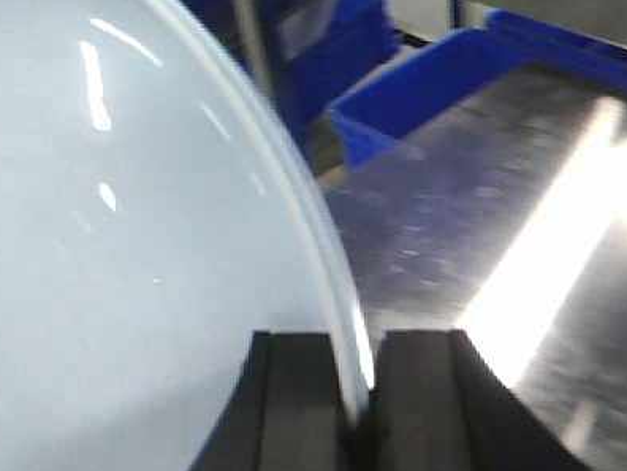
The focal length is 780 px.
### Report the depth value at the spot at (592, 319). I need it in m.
~0.438 m

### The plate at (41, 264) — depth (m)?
~0.151 m

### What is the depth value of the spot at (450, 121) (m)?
~0.606 m

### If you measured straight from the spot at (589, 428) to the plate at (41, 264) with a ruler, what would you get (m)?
~0.313 m

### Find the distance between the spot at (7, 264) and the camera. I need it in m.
~0.153 m

